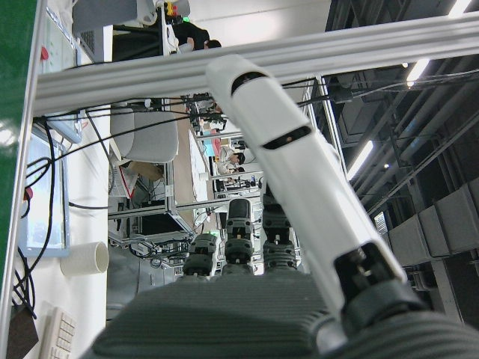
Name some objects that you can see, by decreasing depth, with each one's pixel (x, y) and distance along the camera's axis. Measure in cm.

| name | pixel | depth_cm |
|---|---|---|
| white paper roll | [93, 257] | 88.6 |
| white keyboard | [58, 336] | 80.0 |
| aluminum profile beam | [394, 43] | 53.1 |

